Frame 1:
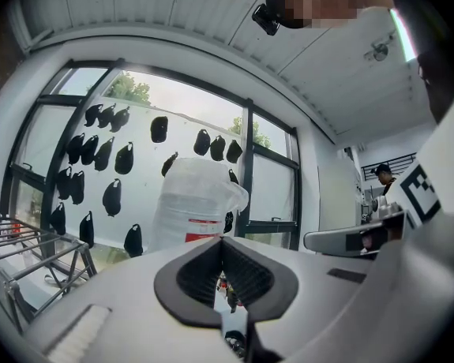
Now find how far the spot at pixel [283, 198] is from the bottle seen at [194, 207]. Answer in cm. The distance from the bottle seen at [194, 207] to the spot at pixel [283, 198] is 128.6 centimeters.
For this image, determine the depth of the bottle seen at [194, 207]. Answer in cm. The camera sees the bottle seen at [194, 207] at a depth of 33.4 centimeters.
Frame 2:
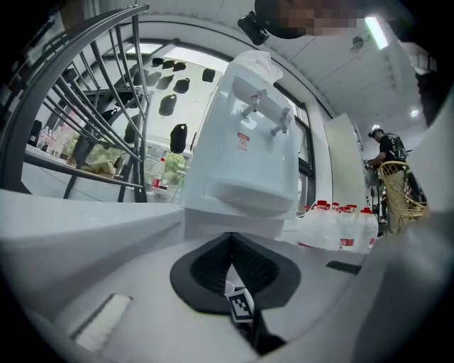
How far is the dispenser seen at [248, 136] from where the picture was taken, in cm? Measured from the camera, the dispenser seen at [248, 136] is 24.8 centimeters away.
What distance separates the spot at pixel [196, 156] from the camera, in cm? From where the picture was taken, the spot at pixel [196, 156] is about 15.4 centimeters away.
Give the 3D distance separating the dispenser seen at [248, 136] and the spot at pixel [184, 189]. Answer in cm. As the crow flies, the dispenser seen at [248, 136] to the spot at pixel [184, 189] is 19.5 centimeters.
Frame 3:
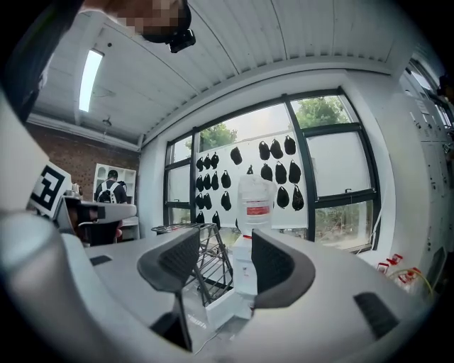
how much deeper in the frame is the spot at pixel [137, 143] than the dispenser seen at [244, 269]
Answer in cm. The front-to-back separation from the dispenser seen at [244, 269] back to the spot at pixel [137, 143] is 177.0 centimeters.
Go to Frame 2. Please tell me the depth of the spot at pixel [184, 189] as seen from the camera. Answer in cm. The distance between the lens and the spot at pixel [184, 189] is 14.5 centimeters.
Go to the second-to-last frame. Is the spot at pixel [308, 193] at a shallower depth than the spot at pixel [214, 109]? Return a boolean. False
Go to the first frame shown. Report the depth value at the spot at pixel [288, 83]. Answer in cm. The distance between the lens and the spot at pixel [288, 83] is 122.5 centimeters.
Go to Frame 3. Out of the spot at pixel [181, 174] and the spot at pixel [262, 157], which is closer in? Depth-wise, of the spot at pixel [181, 174] and the spot at pixel [262, 157], the nearer is the spot at pixel [262, 157].
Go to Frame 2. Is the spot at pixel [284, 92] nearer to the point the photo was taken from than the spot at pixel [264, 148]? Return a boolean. False
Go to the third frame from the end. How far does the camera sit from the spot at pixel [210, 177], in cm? The range from the camera to the spot at pixel [210, 177] is 36.2 centimeters.
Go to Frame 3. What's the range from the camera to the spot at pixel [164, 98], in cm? The image puts the spot at pixel [164, 98] at a depth of 140.8 centimeters.
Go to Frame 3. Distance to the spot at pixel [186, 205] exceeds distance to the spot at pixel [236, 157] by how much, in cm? The spot at pixel [186, 205] sits deeper in the scene than the spot at pixel [236, 157], by 28.1 centimeters.
